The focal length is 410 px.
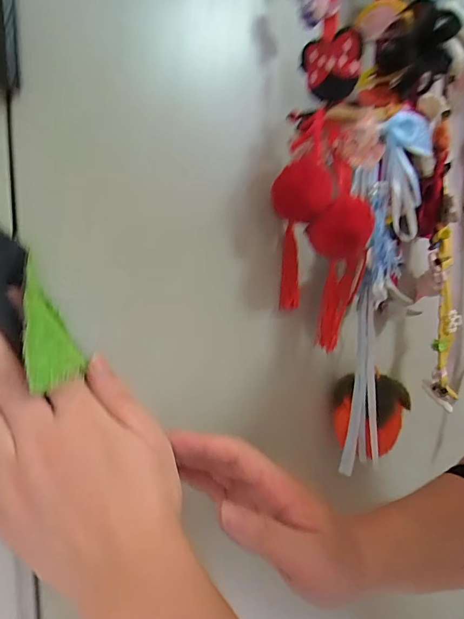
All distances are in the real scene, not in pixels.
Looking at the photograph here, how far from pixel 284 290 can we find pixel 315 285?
0.146 feet

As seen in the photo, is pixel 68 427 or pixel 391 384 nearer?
pixel 68 427

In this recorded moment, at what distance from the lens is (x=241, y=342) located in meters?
0.412

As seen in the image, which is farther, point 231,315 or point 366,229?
point 231,315

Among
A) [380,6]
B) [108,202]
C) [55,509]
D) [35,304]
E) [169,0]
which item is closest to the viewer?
[55,509]

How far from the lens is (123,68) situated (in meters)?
0.605

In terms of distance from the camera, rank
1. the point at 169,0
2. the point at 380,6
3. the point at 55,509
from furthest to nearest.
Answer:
the point at 169,0
the point at 380,6
the point at 55,509

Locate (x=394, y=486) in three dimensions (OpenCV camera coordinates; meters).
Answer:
(0.229, 0.249, 0.571)

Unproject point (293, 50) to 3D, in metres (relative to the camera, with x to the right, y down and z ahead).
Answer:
(0.059, -0.248, 0.388)

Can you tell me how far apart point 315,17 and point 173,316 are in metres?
0.281

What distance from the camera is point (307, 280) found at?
40.3 centimetres

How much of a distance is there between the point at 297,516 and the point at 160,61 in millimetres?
603

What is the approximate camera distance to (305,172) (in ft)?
1.084

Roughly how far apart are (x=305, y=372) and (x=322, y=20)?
319 mm

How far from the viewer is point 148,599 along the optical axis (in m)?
0.201

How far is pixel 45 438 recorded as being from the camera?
0.225 m

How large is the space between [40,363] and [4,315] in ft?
0.120

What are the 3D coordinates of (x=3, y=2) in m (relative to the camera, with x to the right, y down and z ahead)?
(-0.132, -0.177, 0.234)

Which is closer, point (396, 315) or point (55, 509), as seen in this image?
point (55, 509)

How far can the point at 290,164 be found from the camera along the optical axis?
0.328 m

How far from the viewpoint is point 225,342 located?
409 mm

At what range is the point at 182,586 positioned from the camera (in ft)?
0.683

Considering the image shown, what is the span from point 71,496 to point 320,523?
0.155 m
